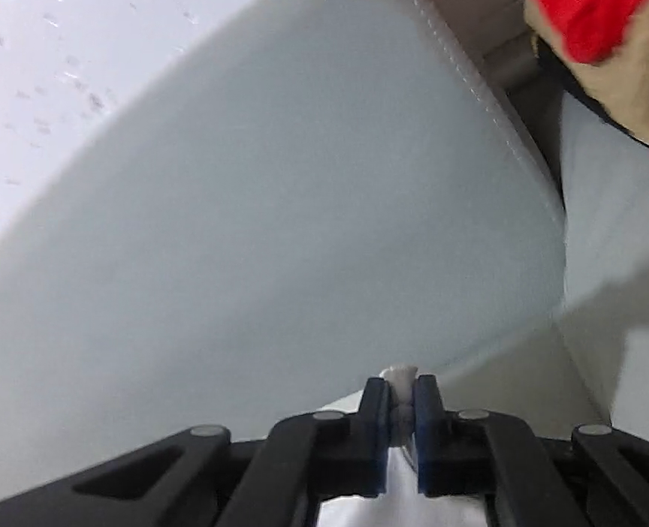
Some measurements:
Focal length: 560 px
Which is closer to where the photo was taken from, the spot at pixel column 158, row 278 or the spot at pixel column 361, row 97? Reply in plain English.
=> Should be the spot at pixel column 361, row 97.
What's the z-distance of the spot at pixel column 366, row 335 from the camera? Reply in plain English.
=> That's 16 inches.
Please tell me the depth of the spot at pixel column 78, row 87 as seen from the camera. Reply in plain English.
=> Maybe 18 inches.
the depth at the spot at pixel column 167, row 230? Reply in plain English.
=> 16 inches from the camera.
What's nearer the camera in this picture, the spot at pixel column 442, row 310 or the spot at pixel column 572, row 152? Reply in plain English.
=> The spot at pixel column 572, row 152 is the nearer one.
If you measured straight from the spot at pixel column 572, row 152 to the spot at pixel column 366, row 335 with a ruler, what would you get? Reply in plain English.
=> Somewhere around 8 inches.
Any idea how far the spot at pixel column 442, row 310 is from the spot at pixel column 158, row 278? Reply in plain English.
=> My estimate is 9 inches.
